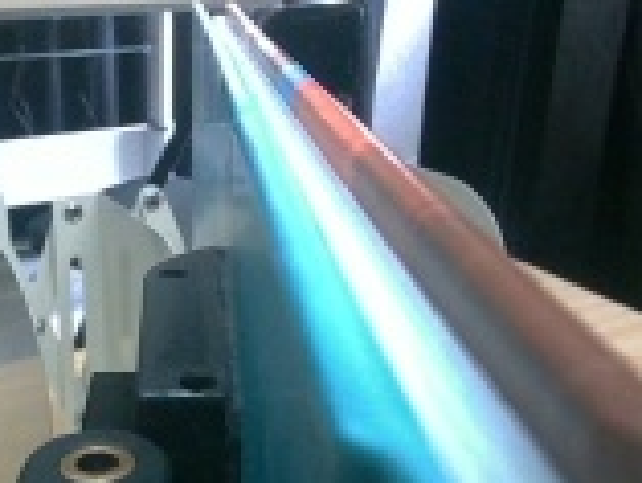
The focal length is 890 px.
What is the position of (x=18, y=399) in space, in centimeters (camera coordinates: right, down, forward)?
(-12.4, 6.4, 34.7)

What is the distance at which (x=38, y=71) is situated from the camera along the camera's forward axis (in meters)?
2.13

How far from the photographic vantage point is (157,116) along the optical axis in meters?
2.10

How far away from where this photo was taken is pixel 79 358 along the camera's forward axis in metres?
0.45

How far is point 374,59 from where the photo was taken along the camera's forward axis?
2.66 metres

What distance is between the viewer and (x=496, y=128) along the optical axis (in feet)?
5.47

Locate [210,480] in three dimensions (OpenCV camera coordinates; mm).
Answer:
(-12, 26, 93)

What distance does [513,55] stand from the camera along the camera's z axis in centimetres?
162.3

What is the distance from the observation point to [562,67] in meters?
1.67

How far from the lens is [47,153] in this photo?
6.476 feet

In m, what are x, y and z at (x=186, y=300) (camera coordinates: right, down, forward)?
(-0.018, 0.008, 0.114)

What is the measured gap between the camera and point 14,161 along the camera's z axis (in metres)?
1.93
